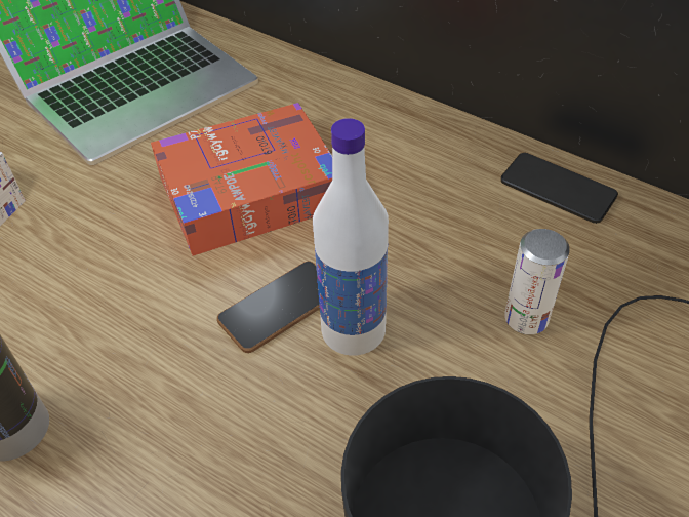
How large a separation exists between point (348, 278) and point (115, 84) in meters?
0.64

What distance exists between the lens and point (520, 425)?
28.44 inches

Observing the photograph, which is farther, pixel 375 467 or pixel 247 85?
pixel 247 85

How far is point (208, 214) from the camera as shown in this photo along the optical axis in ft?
3.11

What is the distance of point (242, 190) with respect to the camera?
3.198ft

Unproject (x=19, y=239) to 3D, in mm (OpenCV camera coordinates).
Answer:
(-422, -25, 1014)

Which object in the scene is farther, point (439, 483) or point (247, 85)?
point (247, 85)

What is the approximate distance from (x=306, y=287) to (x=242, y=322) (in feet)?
0.29

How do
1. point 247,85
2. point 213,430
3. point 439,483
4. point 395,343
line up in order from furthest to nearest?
point 247,85 → point 395,343 → point 213,430 → point 439,483

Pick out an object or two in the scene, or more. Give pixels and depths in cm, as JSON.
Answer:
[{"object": "box", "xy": [244, 176], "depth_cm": 99.1}, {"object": "phone", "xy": [560, 187], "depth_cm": 104.4}, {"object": "can", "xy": [536, 280], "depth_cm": 81.3}]

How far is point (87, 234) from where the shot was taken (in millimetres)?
1017

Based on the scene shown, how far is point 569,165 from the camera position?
1.08m

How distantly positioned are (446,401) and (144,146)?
2.066 feet

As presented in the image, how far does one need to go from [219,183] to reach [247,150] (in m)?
0.07

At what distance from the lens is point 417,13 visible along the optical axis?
1104mm

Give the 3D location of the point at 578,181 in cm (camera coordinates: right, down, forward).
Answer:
(32.8, -10.8, 105.1)

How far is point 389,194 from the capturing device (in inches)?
41.50

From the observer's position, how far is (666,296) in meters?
0.92
